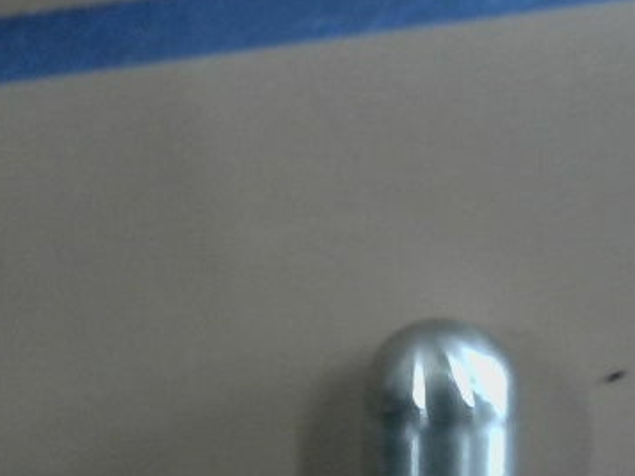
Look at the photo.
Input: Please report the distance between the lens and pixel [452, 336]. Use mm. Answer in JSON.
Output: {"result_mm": 137}
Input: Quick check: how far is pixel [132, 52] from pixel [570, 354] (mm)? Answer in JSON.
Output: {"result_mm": 87}
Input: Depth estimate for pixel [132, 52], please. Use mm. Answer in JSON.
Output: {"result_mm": 133}
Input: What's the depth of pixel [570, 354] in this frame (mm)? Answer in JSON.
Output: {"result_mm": 139}
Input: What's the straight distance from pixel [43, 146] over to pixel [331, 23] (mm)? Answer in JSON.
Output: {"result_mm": 50}
